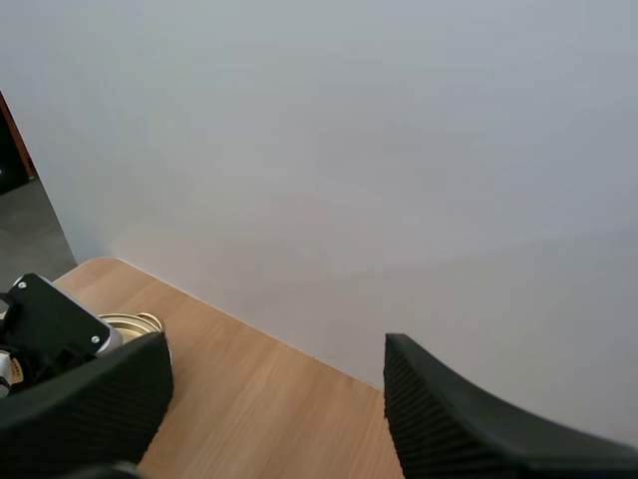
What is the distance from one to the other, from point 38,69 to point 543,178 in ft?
2.177

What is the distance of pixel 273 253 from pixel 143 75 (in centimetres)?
27.9

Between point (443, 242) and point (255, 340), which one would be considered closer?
point (443, 242)

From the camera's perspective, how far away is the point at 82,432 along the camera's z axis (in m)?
0.075

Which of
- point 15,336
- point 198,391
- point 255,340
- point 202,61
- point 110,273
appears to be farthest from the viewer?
point 110,273

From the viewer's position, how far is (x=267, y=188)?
48.3 centimetres

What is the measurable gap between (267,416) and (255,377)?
0.066 meters

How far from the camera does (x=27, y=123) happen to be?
0.641 metres

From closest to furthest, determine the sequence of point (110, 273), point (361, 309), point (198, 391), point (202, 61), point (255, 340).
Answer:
point (202, 61) → point (361, 309) → point (198, 391) → point (255, 340) → point (110, 273)

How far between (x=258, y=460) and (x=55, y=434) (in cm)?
50.9

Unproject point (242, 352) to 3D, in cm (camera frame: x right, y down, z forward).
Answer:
(-12.9, 18.0, 63.5)

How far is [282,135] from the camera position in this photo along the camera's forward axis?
1.407ft

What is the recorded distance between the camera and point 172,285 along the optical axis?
72.8 cm

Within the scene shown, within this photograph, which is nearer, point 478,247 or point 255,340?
point 478,247

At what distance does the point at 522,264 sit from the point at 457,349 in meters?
0.157

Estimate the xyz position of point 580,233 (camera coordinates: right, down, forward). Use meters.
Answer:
(0.235, -0.009, 0.347)

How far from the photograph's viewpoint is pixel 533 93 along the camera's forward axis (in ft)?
1.000

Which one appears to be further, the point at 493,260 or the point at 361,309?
the point at 361,309

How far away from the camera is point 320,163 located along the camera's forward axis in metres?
0.427

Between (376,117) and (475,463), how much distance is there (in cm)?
34.7

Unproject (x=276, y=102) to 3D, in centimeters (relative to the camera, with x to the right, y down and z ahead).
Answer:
(-4.7, -15.0, 40.9)

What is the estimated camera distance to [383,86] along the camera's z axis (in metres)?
0.352

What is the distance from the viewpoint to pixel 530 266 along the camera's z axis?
38.6cm
